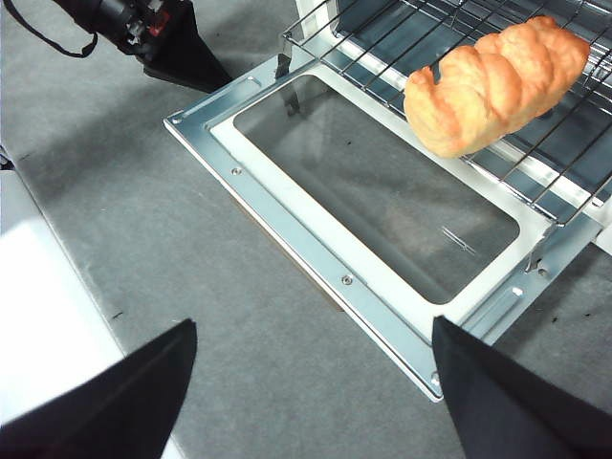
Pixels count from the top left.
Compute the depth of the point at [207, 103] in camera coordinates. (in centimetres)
It's about 37.1 centimetres away.
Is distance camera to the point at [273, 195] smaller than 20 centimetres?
No.
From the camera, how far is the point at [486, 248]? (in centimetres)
The camera is 33.2 centimetres from the point at [486, 248].
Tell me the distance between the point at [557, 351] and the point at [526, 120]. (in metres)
Best guess: 0.156 metres.
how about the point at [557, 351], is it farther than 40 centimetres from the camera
No.
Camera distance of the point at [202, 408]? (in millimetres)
Maybe 313 millimetres.
